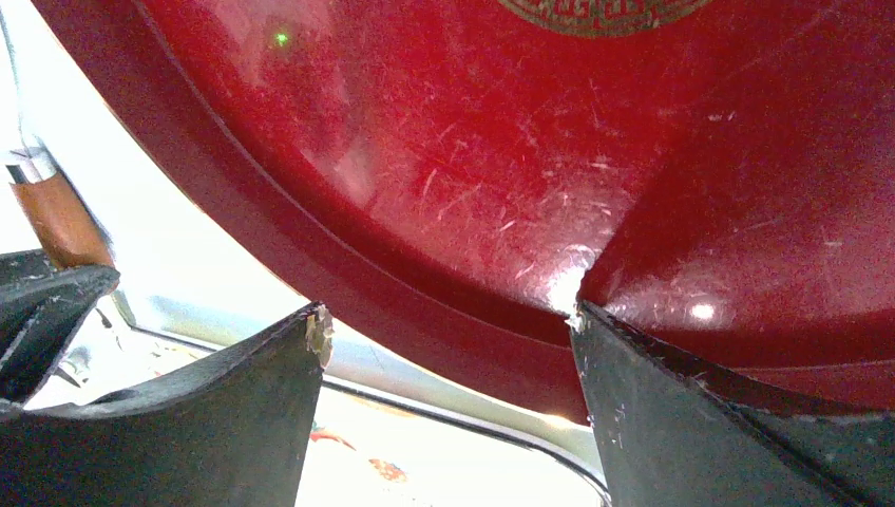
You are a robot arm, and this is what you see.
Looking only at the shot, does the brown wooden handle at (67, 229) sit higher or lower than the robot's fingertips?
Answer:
higher
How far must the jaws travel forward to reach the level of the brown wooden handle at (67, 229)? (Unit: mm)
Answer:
83 mm
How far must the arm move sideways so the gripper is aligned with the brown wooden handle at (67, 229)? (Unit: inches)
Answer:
8.2 in left
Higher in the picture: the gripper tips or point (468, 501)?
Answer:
the gripper tips
